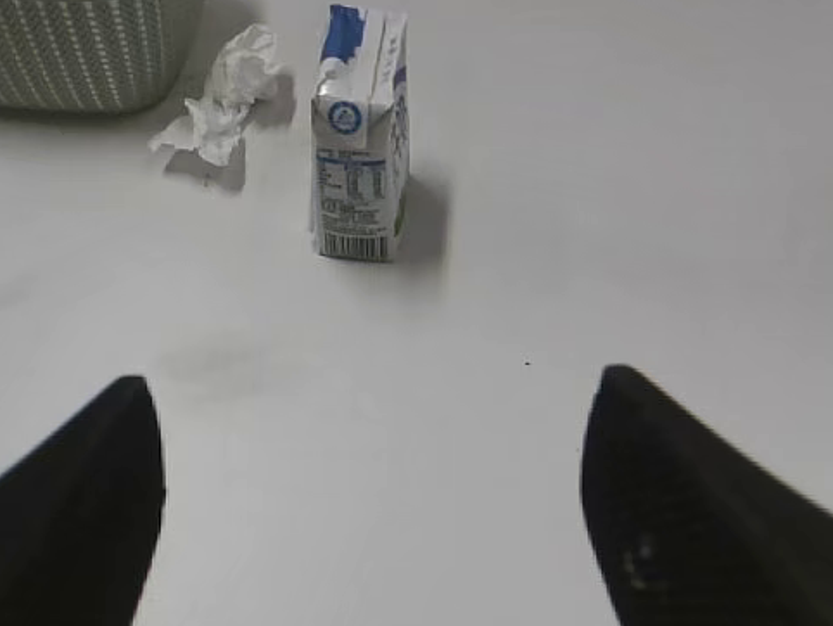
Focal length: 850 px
[INFO] the basket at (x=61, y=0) lateral displacement relative to the gripper: left: 13.4 cm
[INFO] Aim at the basket image vertical direction: up
[INFO] the basket offset from the gripper tips along pointing direction: 29.5 cm
